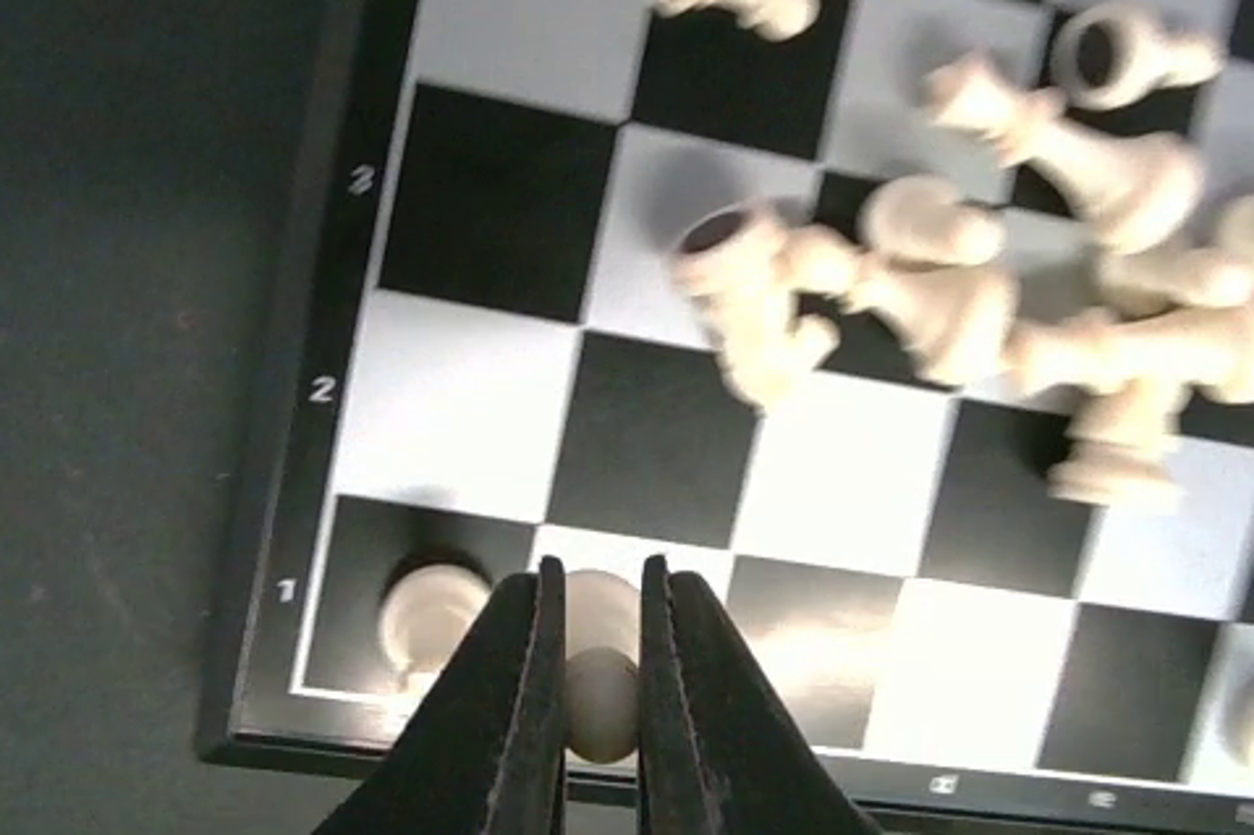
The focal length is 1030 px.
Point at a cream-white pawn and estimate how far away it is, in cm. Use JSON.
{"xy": [1134, 187], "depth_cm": 15.1}
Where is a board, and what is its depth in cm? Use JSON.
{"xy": [488, 393], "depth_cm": 15.6}
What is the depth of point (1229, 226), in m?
0.17
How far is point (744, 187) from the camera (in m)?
0.16
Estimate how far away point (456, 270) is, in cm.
15.3
